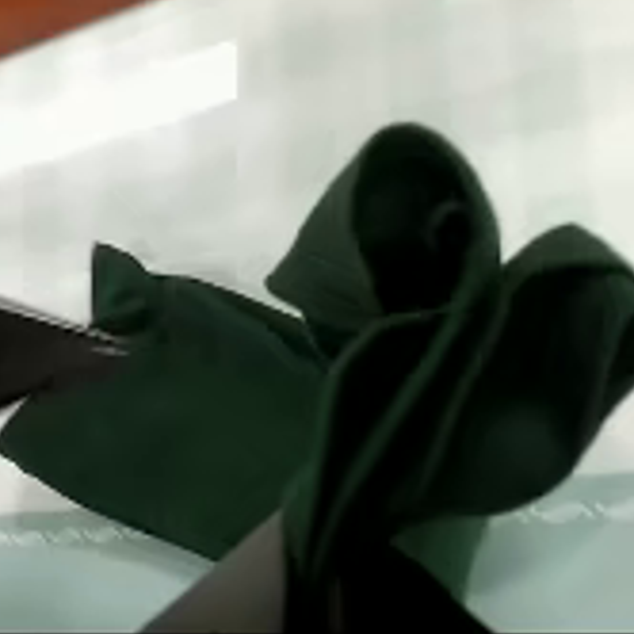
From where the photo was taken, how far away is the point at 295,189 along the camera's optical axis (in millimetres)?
581

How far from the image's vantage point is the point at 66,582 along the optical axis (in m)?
0.592

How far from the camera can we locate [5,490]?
25.06 inches

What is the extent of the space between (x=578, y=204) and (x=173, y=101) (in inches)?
12.00

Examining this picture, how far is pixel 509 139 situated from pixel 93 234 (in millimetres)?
311

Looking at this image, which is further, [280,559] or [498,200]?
[498,200]

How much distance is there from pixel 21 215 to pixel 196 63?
7.35 inches

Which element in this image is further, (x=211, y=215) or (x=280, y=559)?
(x=211, y=215)

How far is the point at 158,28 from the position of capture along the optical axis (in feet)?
2.175

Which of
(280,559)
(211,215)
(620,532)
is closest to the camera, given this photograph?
(280,559)

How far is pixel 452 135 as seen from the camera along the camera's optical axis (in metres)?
0.540

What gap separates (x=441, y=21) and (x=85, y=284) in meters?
0.308

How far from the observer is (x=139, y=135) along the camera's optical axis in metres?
0.652

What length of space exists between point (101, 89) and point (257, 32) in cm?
13.9

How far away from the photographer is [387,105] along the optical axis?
0.563 metres

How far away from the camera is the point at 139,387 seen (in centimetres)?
51.5

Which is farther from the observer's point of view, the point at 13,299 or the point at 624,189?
the point at 13,299

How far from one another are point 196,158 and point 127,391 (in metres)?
0.191

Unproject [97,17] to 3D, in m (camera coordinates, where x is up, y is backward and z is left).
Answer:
(0.234, -0.696, 0.172)

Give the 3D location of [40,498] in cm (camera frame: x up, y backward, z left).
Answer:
(-13.0, -61.9, 19.8)

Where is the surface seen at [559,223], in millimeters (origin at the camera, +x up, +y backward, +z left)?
(52, -498, -136)

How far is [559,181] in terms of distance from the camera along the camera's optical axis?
504mm

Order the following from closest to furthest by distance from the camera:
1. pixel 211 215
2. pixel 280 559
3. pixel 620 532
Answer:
pixel 280 559
pixel 620 532
pixel 211 215
